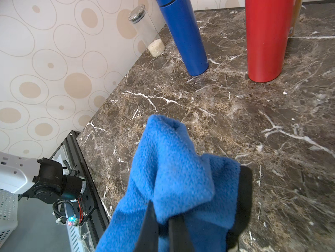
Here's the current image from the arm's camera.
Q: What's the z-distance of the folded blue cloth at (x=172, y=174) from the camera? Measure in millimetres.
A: Approximately 73 mm
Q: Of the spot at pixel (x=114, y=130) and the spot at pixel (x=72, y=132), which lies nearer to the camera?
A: The spot at pixel (x=114, y=130)
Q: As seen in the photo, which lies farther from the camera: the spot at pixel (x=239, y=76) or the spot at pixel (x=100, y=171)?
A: The spot at pixel (x=100, y=171)
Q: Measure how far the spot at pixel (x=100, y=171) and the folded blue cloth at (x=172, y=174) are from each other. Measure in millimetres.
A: Approximately 452 mm
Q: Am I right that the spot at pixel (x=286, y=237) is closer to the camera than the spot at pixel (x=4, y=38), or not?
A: Yes
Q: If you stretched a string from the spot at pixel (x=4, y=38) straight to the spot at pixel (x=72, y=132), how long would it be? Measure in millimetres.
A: Approximately 363 mm
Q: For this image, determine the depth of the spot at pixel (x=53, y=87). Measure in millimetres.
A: Approximately 545 mm
